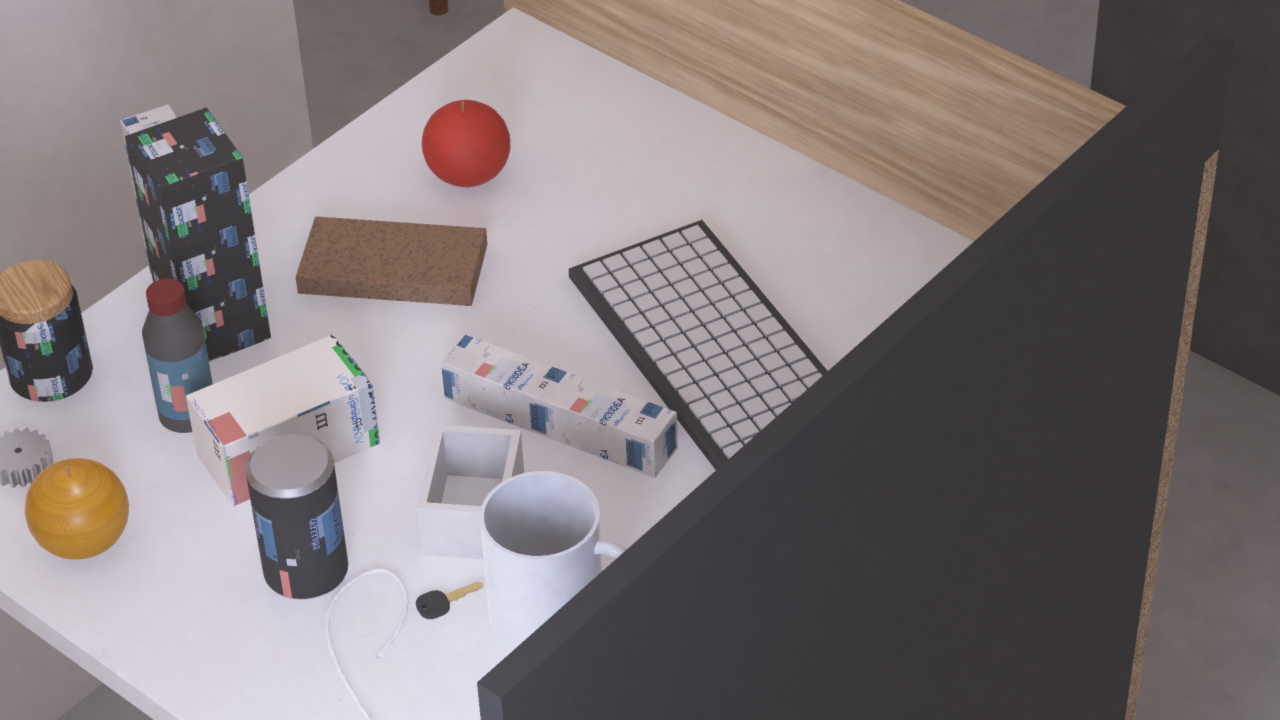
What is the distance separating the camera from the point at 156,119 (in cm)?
237.1

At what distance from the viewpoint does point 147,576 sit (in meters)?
2.24

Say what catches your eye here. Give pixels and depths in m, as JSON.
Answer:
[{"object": "bottle", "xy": [174, 353], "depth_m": 2.287}, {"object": "jar", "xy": [42, 332], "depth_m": 2.318}]

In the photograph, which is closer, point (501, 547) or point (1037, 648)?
point (501, 547)

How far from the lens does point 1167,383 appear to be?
2.41m

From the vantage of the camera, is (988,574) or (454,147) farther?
(454,147)

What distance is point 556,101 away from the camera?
8.679 ft

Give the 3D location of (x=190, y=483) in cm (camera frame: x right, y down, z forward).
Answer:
(-35.9, 9.9, 230.7)

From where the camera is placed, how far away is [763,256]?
8.153ft

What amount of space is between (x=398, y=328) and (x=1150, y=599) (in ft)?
2.43

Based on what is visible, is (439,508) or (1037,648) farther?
(1037,648)

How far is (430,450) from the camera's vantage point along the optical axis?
225.2cm

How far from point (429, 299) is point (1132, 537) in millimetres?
646

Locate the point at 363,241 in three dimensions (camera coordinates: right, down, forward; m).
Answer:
(-0.238, -0.102, 2.481)

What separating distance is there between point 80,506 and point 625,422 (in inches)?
16.86

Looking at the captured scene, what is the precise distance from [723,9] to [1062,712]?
2.281 feet

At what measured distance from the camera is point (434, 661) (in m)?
2.17

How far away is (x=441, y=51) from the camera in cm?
415.2
